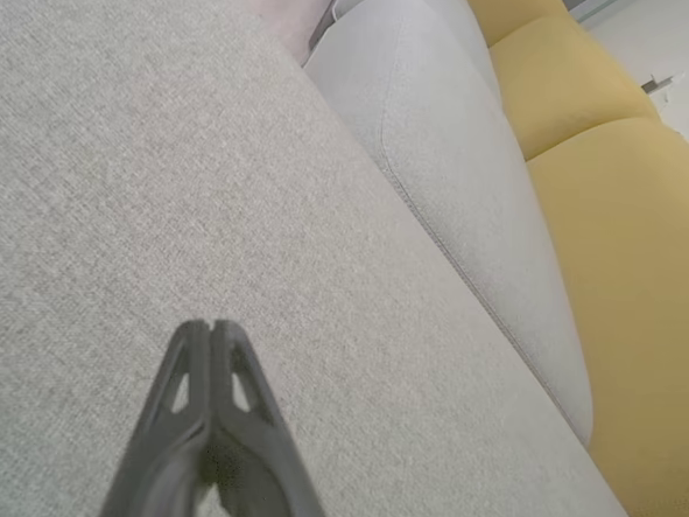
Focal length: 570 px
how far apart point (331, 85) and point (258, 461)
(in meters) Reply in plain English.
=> Straight-line distance, point (331, 85) to point (258, 461): 0.872 meters.
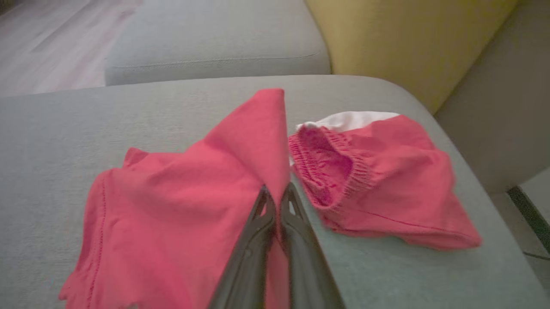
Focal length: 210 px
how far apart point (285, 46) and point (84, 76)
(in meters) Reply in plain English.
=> Straight-line distance, point (285, 46) to point (84, 76): 1.156 meters.
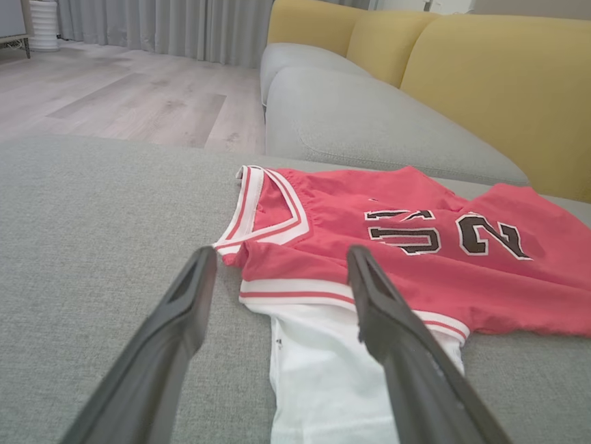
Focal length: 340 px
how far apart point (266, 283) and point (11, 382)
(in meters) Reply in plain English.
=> Straight-line distance, point (266, 283) to point (11, 382): 0.151 meters.
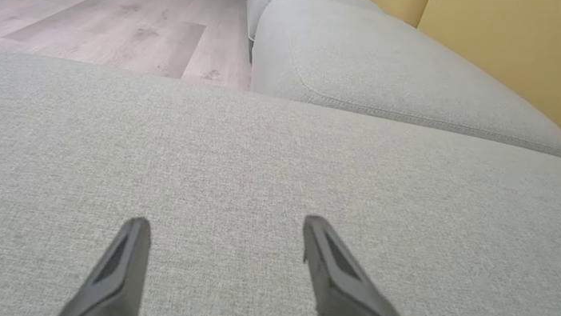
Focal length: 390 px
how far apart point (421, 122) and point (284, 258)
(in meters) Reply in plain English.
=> Straight-line distance, point (421, 122) to point (284, 258): 0.534 meters.
